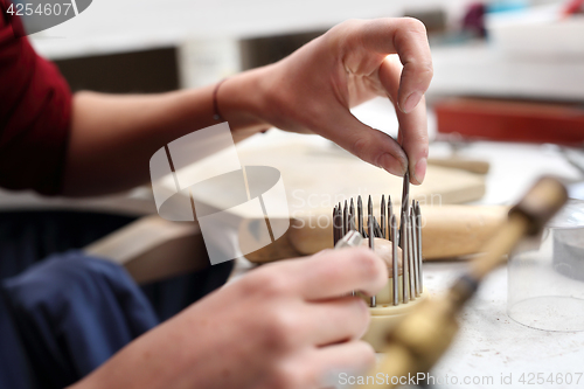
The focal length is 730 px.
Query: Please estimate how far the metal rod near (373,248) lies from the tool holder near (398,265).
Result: 19 mm
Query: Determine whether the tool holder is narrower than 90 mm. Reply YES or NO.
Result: YES
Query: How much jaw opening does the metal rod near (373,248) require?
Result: 2 mm
